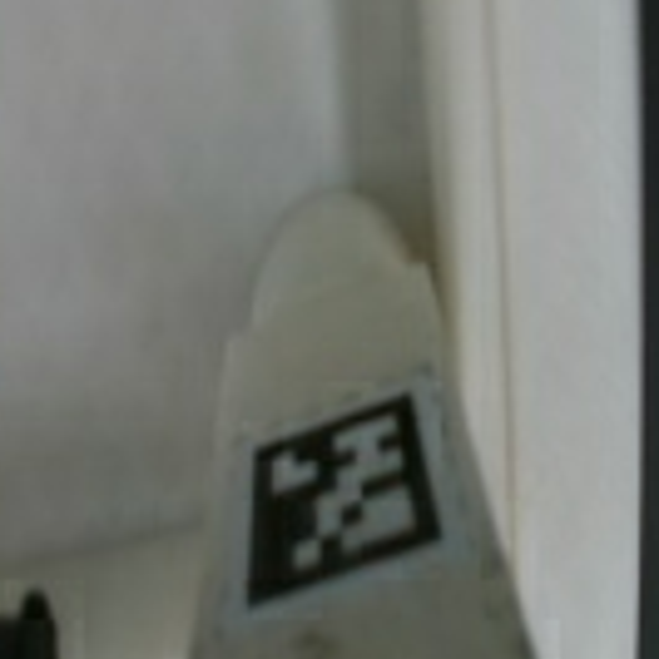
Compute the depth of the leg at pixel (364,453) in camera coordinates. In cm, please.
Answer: 9.5
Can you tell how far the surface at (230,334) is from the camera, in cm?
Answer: 15.1
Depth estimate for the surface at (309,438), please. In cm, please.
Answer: 10.0
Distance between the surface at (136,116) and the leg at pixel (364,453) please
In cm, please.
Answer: 6.8
